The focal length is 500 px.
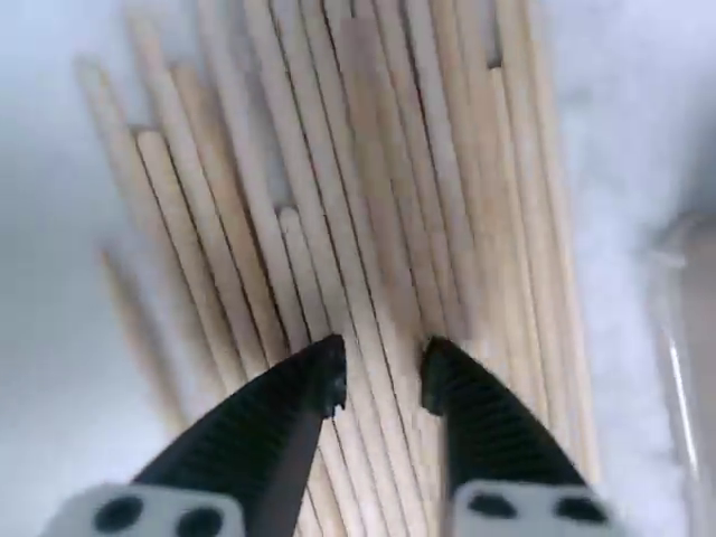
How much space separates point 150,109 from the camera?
0.123 m

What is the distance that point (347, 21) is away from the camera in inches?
4.95

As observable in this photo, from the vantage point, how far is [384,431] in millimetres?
148

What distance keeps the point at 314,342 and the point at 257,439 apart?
4.4 centimetres

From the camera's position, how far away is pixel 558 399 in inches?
6.13

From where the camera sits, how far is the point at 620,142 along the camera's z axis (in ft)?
0.463

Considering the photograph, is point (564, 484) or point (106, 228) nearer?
point (564, 484)

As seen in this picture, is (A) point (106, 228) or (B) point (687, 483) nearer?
(A) point (106, 228)

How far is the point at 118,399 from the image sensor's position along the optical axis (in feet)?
0.439

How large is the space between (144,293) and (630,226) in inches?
5.34

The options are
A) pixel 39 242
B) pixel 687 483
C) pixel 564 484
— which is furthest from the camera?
pixel 687 483

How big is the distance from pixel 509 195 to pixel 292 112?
0.208ft

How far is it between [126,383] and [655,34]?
16.9 centimetres

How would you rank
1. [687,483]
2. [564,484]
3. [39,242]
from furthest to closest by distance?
[687,483] > [39,242] > [564,484]

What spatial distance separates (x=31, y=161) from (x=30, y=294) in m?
0.033

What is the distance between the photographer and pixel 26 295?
0.126 m

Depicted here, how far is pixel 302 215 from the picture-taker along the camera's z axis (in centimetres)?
13.3

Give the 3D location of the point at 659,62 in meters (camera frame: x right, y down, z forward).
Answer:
(0.079, -0.057, 0.138)

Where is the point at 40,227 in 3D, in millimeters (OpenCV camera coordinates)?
(-81, -10, 124)

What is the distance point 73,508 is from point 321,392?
2.09 inches

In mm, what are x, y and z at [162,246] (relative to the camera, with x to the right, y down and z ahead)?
(-53, -6, 130)

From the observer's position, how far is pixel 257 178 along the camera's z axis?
13.0 cm
